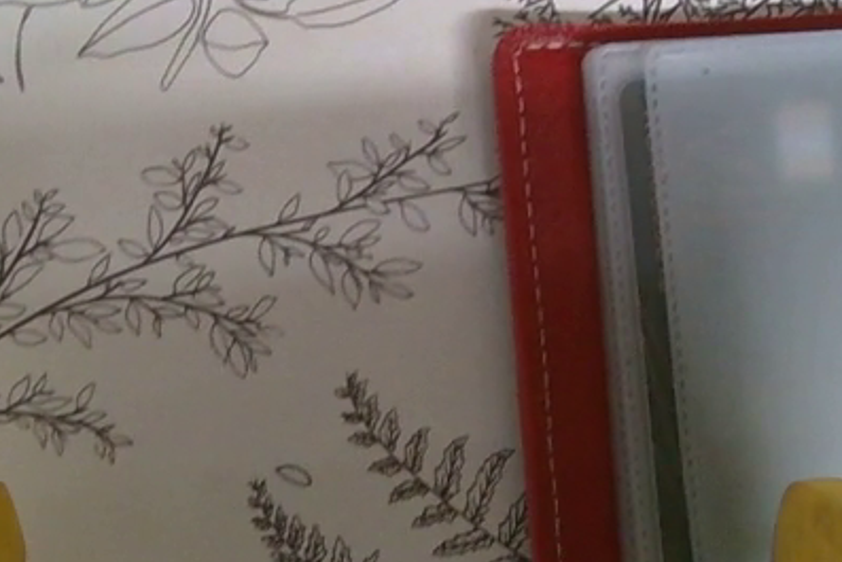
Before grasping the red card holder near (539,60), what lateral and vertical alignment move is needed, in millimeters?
Right 16 millimetres, then up 40 millimetres.
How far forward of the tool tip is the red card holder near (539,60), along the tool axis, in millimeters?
45 millimetres.
